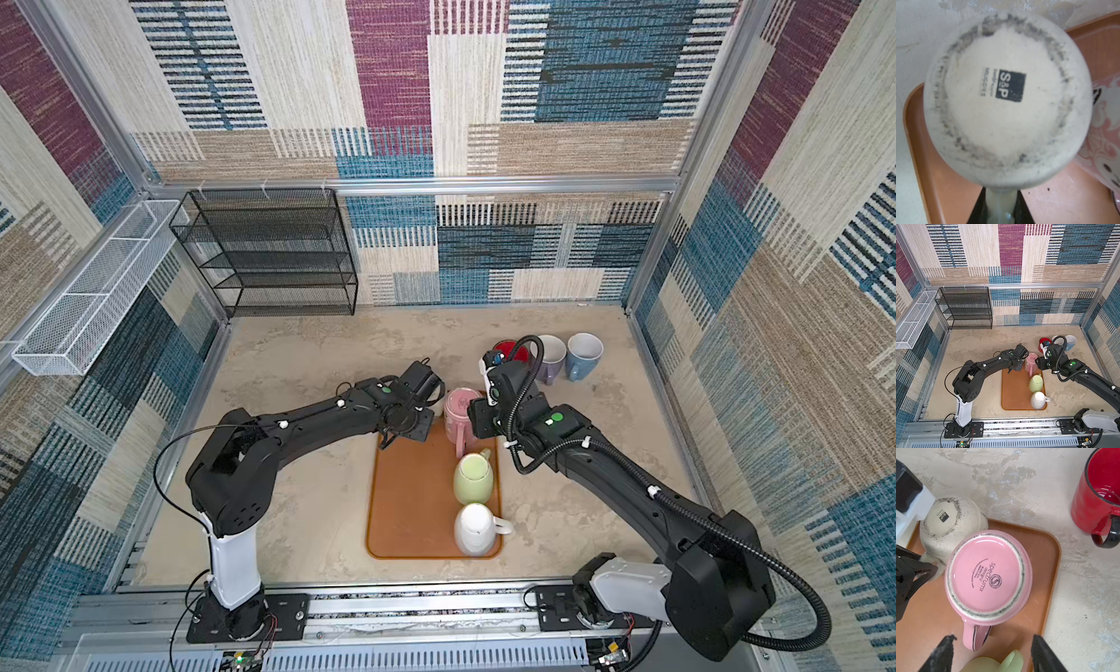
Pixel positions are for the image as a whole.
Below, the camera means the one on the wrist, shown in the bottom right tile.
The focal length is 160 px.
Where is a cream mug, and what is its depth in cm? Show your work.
Position in the image: (953, 519)
Opposite edges: (925, 551), (974, 502)
Size in pixels = √((974 - 925)² + (551 - 502)²) = 69 px
True size ≈ 9.1 cm
Distance from the camera = focal length × true size / size in pixels = 160 × 9.1 / 69 = 21.1 cm
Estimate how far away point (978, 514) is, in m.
0.205
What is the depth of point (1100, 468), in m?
0.227
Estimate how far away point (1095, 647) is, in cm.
21.4
